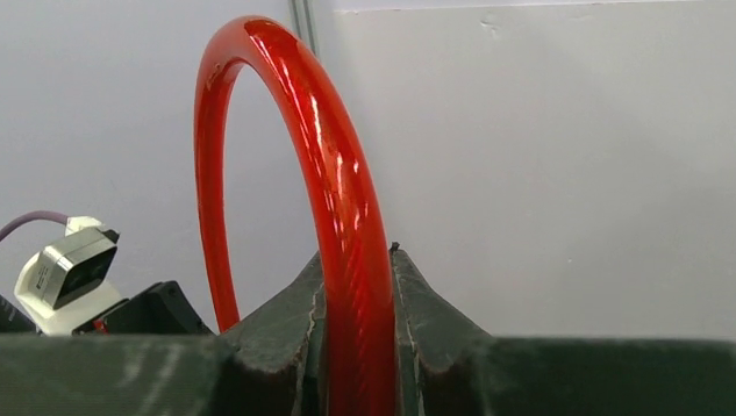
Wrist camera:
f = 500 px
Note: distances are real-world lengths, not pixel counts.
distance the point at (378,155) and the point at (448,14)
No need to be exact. About 29 cm
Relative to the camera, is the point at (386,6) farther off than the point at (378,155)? No
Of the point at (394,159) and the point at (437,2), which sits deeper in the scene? The point at (394,159)
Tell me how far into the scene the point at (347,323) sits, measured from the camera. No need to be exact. About 10 cm
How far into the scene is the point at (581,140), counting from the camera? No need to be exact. About 64 cm
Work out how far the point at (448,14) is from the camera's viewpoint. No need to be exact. About 71 cm
